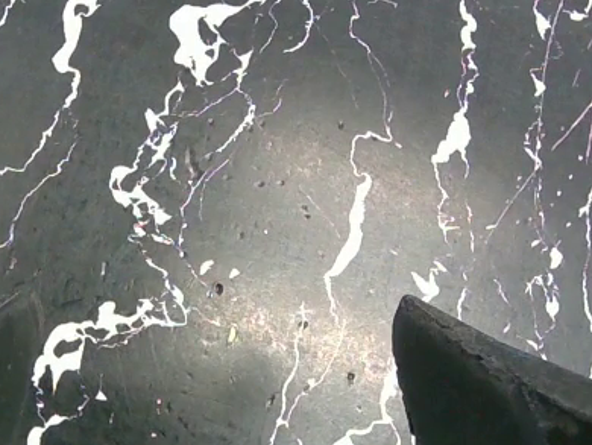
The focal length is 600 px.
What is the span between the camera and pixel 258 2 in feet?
0.905

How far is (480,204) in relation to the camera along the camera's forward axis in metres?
0.275

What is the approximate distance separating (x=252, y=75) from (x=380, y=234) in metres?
0.090

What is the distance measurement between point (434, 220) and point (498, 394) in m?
0.176

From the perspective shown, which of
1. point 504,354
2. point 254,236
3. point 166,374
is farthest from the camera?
point 254,236

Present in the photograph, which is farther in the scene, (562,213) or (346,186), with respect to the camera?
(562,213)

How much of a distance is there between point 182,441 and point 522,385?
16.3 centimetres

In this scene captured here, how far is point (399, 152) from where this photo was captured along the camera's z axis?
273 mm

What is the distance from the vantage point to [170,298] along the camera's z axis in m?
0.234

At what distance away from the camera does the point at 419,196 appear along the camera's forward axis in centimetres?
26.9

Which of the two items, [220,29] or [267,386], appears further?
[220,29]

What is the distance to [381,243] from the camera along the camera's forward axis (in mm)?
260

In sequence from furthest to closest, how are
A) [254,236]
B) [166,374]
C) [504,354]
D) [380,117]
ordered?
[380,117] > [254,236] > [166,374] > [504,354]

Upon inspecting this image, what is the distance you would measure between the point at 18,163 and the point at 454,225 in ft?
0.615

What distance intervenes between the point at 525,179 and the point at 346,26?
107 mm

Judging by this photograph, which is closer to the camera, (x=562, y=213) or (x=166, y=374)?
(x=166, y=374)

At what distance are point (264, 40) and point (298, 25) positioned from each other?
0.71 inches

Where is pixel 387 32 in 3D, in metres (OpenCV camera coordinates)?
(0.042, -0.089, 0.287)

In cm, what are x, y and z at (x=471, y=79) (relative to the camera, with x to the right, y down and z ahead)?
(8.1, -6.6, 29.0)

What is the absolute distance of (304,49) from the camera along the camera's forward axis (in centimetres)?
27.5

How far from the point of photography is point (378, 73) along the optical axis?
28.0cm

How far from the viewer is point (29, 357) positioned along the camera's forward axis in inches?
5.25

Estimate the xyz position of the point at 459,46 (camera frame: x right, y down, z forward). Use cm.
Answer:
(7.6, -8.3, 29.3)
